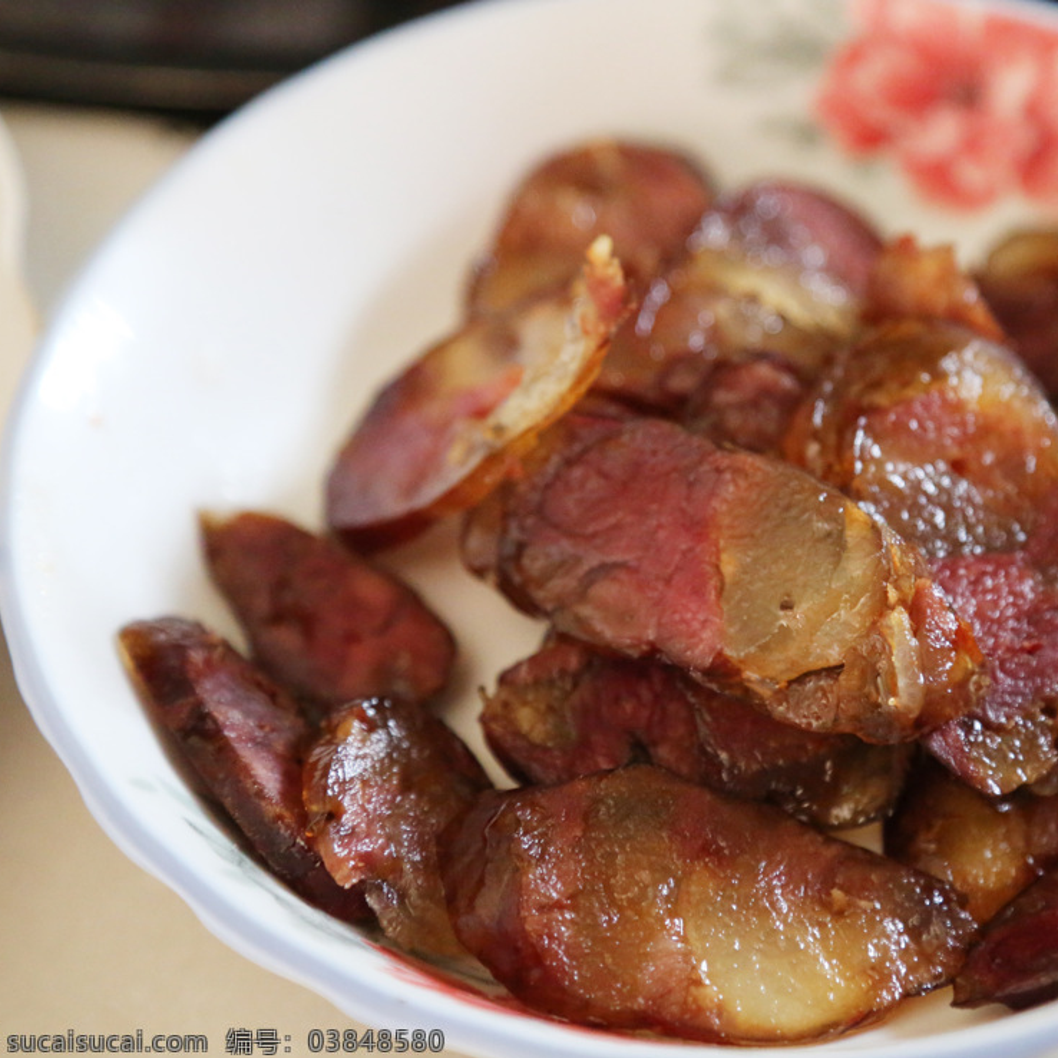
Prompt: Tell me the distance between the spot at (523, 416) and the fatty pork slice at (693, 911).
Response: 0.062 m

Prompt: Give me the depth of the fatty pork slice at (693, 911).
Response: 0.170 m

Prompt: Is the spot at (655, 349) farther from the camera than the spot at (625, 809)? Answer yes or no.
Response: yes

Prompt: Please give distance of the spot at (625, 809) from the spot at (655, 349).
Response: 0.067 m

